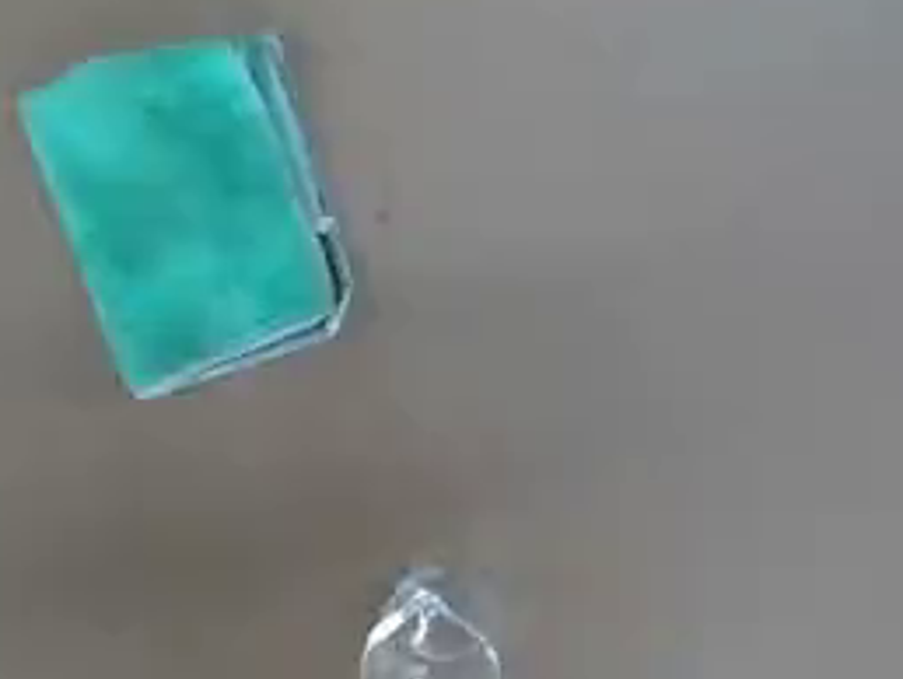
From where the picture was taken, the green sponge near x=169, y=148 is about 59.8 centimetres away.
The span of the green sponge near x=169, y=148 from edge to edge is 11.4 centimetres.
